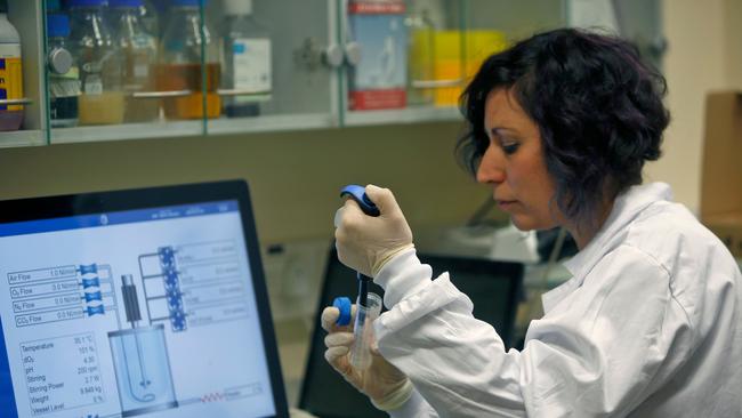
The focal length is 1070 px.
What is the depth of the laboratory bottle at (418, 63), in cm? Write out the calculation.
Edge pixels: (420, 13), (423, 104)
True span ≈ 16.7 cm
Apparent span = √((423 - 420)² + (104 - 13)²) = 91 px
Depth = focal length × true span / apparent span = 1070 × 16.7 / 91 = 196.4 cm
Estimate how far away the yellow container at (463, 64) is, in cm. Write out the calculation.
Edge pixels: (453, 30), (453, 106)
True span ≈ 14.2 cm
Apparent span = 106 - 30 = 76 px
Depth = focal length × true span / apparent span = 1070 × 14.2 / 76 = 199.9 cm
